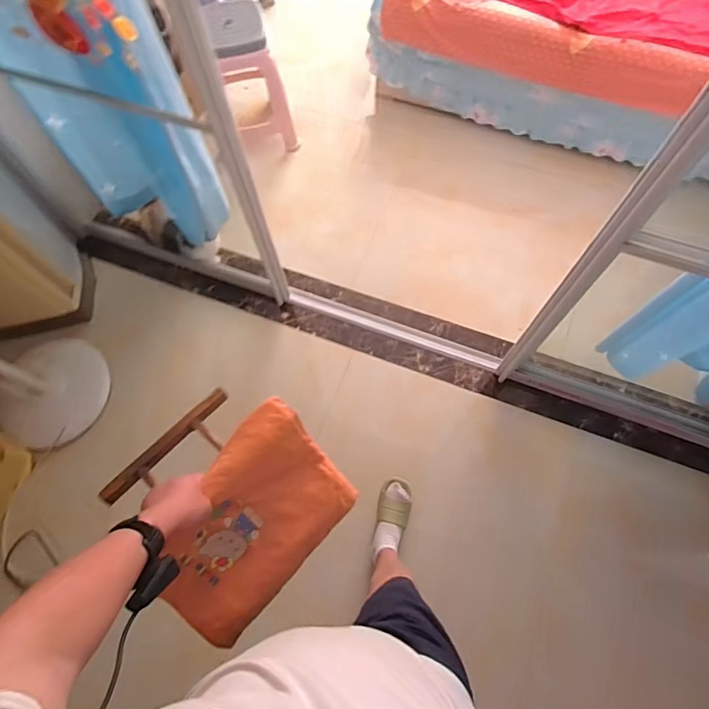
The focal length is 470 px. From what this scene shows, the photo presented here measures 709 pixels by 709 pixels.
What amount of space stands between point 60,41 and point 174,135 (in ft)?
1.090

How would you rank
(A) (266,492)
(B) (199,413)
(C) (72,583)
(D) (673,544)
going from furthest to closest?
(D) (673,544)
(B) (199,413)
(A) (266,492)
(C) (72,583)

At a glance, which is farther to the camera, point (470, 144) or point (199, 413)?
point (470, 144)

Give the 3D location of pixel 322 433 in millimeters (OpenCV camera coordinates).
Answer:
(-106, 268, 1581)

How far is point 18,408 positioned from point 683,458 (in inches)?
86.66

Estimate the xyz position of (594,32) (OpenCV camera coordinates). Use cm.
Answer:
(82.1, -110.3, 160.3)

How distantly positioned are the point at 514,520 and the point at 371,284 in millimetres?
952

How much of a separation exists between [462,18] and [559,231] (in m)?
0.852

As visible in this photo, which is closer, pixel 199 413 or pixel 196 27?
pixel 196 27

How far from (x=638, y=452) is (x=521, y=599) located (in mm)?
611

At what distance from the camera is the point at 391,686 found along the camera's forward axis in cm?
37.6

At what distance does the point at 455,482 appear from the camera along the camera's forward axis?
1.504m

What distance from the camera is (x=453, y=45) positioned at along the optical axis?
1.810 metres

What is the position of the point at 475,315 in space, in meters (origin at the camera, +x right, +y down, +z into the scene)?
(0.446, -0.144, 1.721)

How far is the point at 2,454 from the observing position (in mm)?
1360

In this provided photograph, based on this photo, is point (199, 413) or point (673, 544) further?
point (673, 544)

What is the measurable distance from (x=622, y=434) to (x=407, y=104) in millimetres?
1606

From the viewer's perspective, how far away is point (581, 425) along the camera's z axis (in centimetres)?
154.4

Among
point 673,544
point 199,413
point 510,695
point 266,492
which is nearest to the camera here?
point 266,492

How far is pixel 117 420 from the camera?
1521 mm

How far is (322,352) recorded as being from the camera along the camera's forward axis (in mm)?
1697

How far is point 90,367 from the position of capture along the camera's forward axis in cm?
163.1

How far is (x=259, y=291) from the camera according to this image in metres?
1.734
